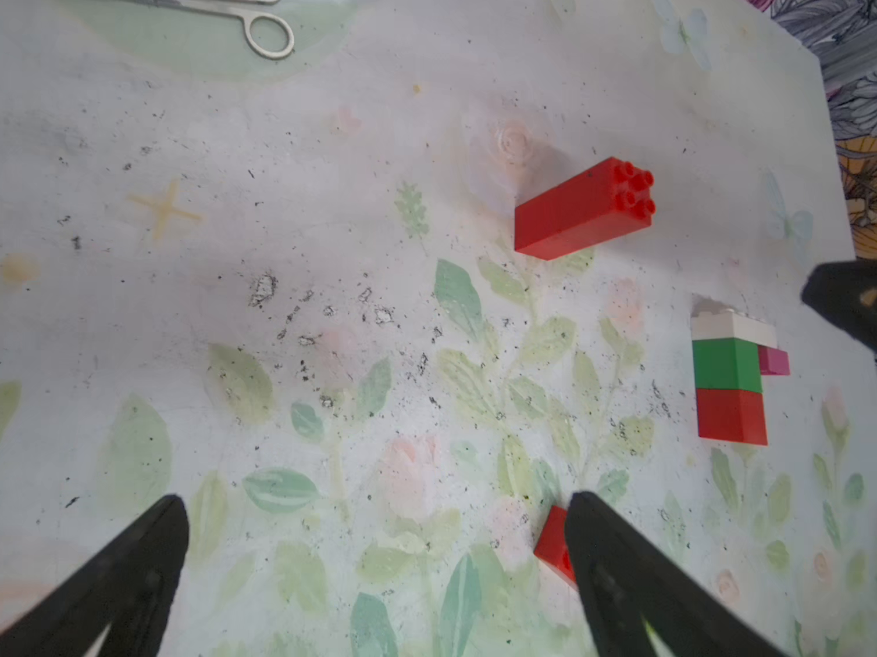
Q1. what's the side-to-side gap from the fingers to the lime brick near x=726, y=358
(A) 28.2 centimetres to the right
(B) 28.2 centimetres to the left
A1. (A)

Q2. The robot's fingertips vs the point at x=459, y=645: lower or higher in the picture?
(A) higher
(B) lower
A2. (A)

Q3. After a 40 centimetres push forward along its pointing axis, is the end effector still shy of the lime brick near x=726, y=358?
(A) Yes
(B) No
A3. (B)

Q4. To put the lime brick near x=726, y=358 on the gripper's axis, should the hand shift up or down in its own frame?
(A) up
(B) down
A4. (B)

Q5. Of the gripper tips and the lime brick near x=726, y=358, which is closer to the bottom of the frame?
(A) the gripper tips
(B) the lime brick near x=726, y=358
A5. (A)

